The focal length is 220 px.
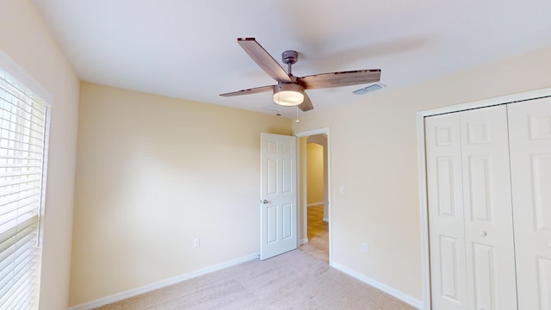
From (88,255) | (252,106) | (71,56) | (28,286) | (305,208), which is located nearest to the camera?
(28,286)

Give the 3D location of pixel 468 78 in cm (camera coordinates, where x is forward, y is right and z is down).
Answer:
(204, 182, -72)

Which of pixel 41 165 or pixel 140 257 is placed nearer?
pixel 41 165

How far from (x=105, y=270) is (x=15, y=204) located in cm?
158

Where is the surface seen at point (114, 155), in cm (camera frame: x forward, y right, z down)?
(246, -183, 0)

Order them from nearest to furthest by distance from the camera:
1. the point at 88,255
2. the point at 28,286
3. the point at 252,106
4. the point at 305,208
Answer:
the point at 28,286
the point at 88,255
the point at 252,106
the point at 305,208

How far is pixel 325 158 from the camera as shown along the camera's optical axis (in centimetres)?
676

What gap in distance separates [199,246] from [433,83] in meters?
3.45

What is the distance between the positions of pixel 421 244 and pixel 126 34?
3.26 metres

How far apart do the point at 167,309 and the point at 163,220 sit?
96cm

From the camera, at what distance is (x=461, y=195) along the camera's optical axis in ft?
6.86

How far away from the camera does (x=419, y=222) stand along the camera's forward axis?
2324mm

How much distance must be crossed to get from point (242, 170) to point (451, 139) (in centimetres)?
265

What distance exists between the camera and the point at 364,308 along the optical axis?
2289 mm

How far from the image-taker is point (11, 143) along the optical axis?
1236 millimetres

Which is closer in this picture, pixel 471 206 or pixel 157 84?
pixel 471 206

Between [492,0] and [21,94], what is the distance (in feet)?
8.84

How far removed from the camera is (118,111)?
250 cm

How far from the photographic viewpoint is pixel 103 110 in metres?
2.42

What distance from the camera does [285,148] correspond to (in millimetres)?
3820

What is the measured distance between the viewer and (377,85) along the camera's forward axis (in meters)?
2.42

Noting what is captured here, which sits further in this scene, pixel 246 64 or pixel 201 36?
pixel 246 64

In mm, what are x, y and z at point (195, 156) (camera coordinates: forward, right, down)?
(3020, -1111, 18)
